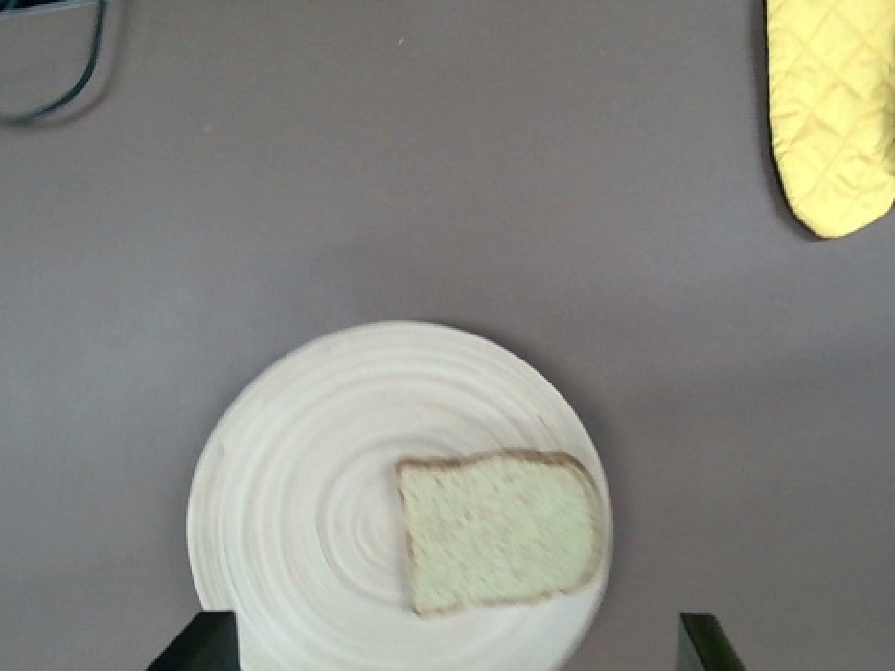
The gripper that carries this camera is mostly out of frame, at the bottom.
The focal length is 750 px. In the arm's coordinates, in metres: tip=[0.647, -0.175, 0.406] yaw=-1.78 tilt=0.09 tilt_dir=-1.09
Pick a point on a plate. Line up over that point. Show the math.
Plate: at (296, 526)
Going straight down, the gripper lands at: (454, 444)
Error right in the picture: about -0.120 m
Error up in the picture: about -0.059 m
Picture right, in the arm's axes = (cos(yaw), sin(yaw)) = (cos(-1.78), sin(-1.78)) = (-0.208, -0.978)
Picture up, in the arm's axes = (-sin(yaw), cos(yaw)) = (0.978, -0.208)
Move = error right * picture right + error up * picture up = -0.120 * (-0.208, -0.978) + (-0.059) * (0.978, -0.208) = (-0.033, 0.130) m
Goal = tip + move = (0.647, -0.175) + (-0.033, 0.130) = (0.614, -0.045) m
Length of the move = sqrt((-0.033)^2 + 0.130^2) = 0.134 m
Already lined up (within 0.02 m)? 0.134 >= 0.02, so no
